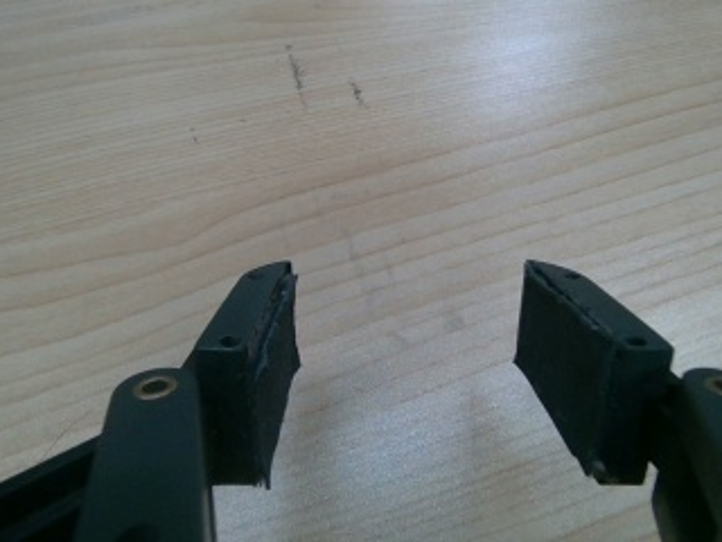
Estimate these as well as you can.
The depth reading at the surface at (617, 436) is 7.4 centimetres.
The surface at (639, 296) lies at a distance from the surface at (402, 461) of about 8.3 centimetres.
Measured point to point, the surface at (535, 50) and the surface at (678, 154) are 7.0 centimetres apart.
